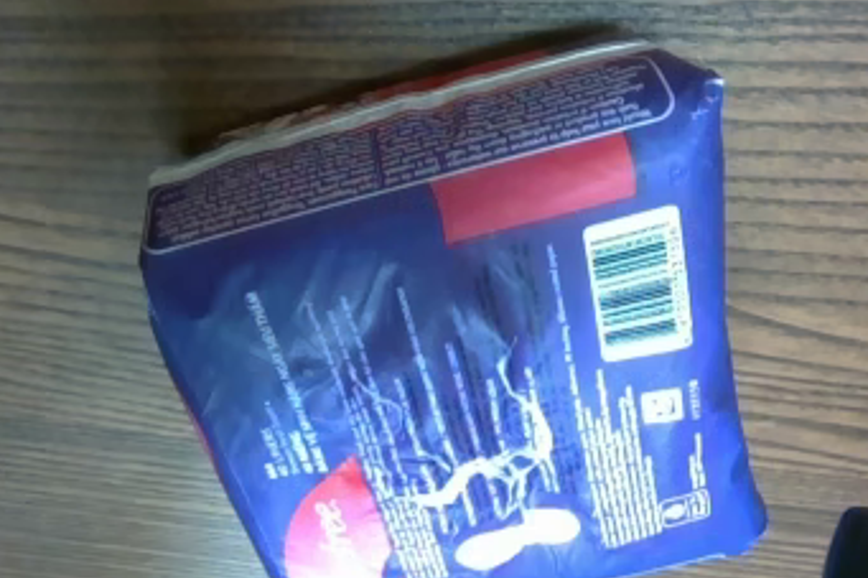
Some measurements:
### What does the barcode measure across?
1.9cm

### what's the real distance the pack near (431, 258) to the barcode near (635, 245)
3.9cm

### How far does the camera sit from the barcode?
16.0cm

